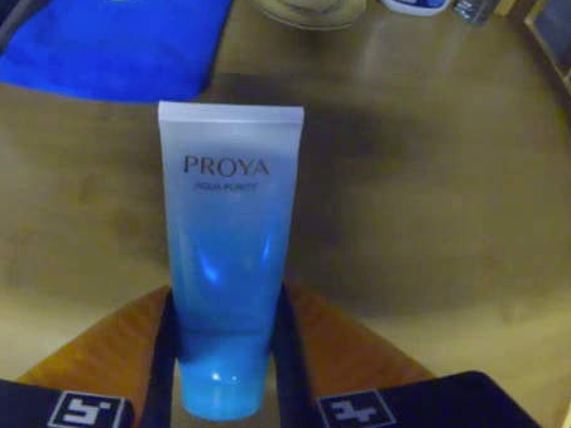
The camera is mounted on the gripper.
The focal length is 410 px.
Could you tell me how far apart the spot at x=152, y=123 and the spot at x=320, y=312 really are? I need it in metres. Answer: 0.159 meters
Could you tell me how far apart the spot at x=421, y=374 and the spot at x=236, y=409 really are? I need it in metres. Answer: 0.084 meters
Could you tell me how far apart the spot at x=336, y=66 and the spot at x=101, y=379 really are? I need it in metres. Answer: 0.242 meters
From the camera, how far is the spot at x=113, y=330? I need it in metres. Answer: 0.114 meters
